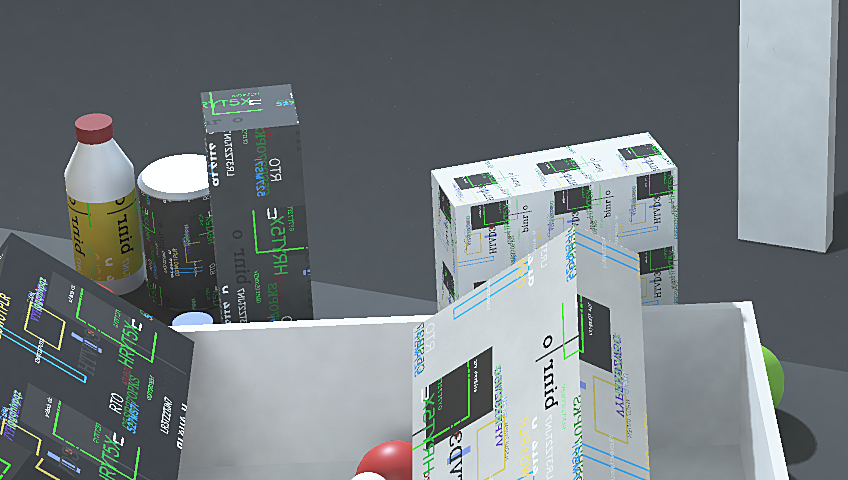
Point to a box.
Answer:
(257,204)

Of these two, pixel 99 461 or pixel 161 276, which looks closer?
pixel 99 461

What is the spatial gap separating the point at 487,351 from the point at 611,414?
0.12 meters

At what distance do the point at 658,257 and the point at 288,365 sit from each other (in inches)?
11.16

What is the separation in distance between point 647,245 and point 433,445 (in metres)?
0.34

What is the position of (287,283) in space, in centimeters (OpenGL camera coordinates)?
(-10.5, -3.3, -226.1)

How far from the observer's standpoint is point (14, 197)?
174.95 inches

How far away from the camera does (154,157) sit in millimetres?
4538

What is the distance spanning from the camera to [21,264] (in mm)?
2021

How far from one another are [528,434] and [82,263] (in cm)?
69.3

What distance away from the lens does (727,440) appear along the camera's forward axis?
2.18m

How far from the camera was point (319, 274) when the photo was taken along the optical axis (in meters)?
4.20

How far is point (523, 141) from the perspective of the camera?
4531 mm

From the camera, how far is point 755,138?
13.575 ft

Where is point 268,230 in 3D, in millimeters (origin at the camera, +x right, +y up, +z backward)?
(-118, 7, -2237)

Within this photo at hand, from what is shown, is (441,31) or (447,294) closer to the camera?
(447,294)

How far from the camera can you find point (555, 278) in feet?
6.07

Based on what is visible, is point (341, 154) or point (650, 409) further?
point (341, 154)

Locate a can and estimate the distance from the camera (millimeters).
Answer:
(178, 233), 2349 millimeters
